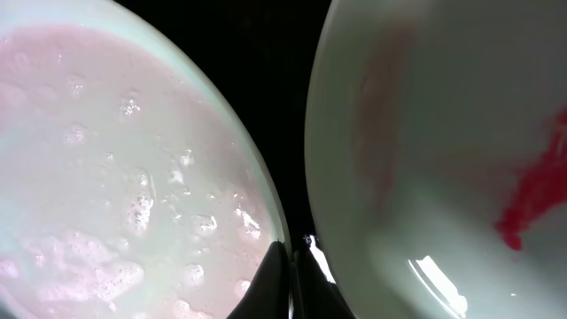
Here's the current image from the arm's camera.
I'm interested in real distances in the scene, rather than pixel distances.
How far is it from pixel x=388, y=272 over to pixel x=315, y=171?
0.048 m
How much distance separates the camera from pixel x=388, y=272?
0.110 m
Camera-to-pixel x=216, y=135 range?
0.110 m
